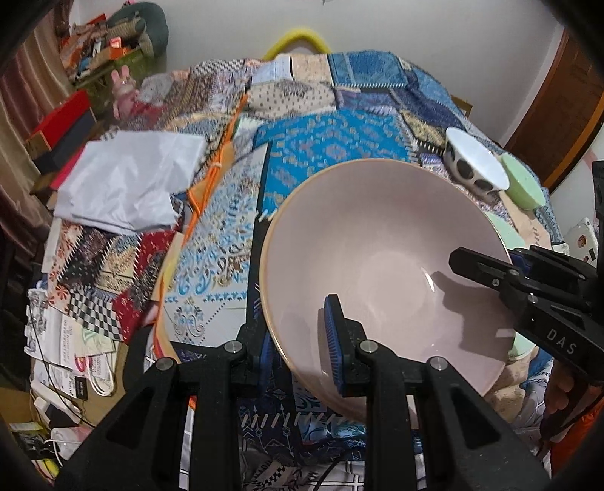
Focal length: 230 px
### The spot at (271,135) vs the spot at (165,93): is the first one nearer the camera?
Yes.

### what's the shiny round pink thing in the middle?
a large bowl

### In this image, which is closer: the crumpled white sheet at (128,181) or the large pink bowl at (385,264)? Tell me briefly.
The large pink bowl is nearer.

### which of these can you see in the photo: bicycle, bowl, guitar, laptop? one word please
bowl

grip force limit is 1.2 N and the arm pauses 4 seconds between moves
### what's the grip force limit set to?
1.2 N

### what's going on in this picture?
black grippers are at a pink bowl above a surface covered in patchwork patterned fabric, with other dishes and clutter around it.

